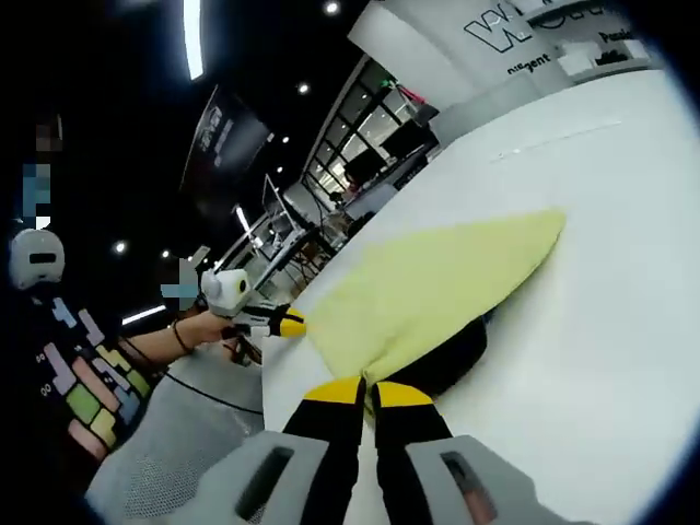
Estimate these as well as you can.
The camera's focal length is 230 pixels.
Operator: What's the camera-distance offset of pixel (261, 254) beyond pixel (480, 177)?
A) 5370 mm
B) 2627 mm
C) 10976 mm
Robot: A
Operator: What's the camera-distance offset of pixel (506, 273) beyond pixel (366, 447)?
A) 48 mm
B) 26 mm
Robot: B
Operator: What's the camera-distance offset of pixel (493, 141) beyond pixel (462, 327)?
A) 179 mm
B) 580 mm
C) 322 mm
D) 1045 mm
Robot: C
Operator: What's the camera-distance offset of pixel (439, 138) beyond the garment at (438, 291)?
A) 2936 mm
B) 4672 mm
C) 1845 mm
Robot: C
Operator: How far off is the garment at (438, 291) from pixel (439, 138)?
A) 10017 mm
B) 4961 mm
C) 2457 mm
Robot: C
